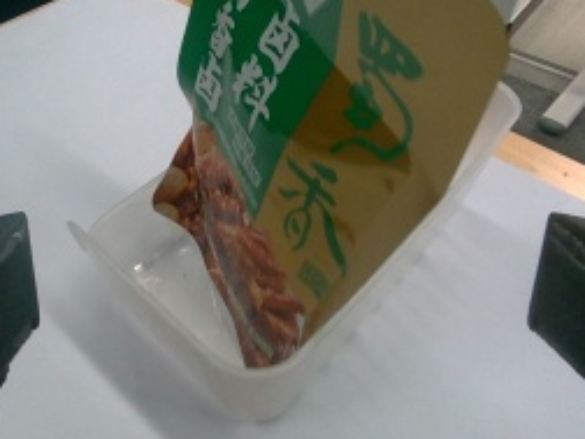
Is distance camera to pixel (x=126, y=193) smaller than 11 inches?
Answer:
No.
Is distance camera to pixel (x=19, y=275) smaller than 6 inches?
Answer:
Yes.
Is distance camera to pixel (x=398, y=166) smaller than 3 inches?
Answer:
No.
Is distance camera to pixel (x=349, y=161) smaller than 4 inches?
Answer:
No.
Is distance camera to pixel (x=251, y=103) smaller than 15 inches?
Answer:
Yes.
Is distance camera to pixel (x=240, y=249) smaller than 4 inches?
Answer:
No.
